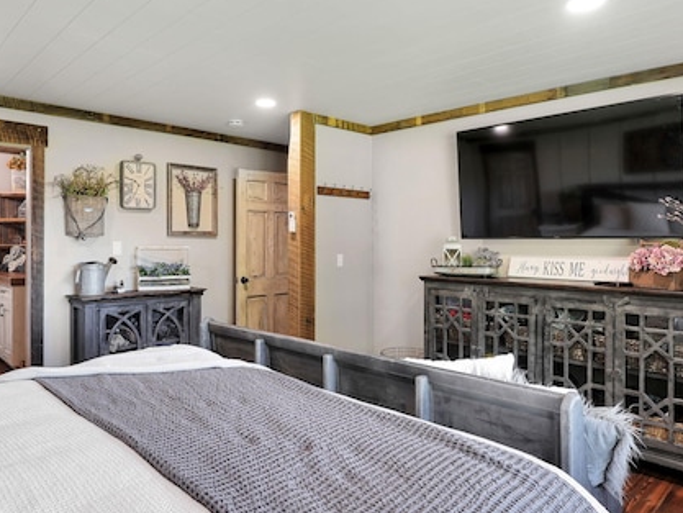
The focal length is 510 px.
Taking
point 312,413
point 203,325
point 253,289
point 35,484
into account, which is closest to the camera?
point 35,484

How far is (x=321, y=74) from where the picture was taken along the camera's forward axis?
10.6 ft

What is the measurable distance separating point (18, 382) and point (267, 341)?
0.99 m

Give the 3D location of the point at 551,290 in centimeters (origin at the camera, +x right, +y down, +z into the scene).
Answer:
(129, 21, 325)

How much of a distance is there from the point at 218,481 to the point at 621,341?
2626mm

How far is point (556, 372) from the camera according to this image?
326 centimetres

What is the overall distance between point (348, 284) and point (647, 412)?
235cm

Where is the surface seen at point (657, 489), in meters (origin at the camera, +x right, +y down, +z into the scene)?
(1.69, 1.25, 2.87)

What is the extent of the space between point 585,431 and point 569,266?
2.33 metres

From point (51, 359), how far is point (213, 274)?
1.53 m

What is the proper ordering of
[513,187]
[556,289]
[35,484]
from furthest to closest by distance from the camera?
[513,187]
[556,289]
[35,484]

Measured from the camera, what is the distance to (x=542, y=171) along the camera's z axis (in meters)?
3.67

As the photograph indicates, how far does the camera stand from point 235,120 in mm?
4332

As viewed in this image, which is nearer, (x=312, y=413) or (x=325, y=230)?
(x=312, y=413)

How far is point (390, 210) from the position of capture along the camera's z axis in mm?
4661

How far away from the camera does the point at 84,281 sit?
3.85 meters

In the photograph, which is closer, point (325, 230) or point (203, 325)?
point (203, 325)

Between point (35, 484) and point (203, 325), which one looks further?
point (203, 325)

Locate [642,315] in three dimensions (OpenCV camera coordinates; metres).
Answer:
(1.66, 0.32, 2.92)

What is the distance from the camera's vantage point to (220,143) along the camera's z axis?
15.9 feet

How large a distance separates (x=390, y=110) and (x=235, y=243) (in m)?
1.92

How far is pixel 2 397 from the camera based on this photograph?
1708 mm

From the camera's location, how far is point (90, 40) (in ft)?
8.65
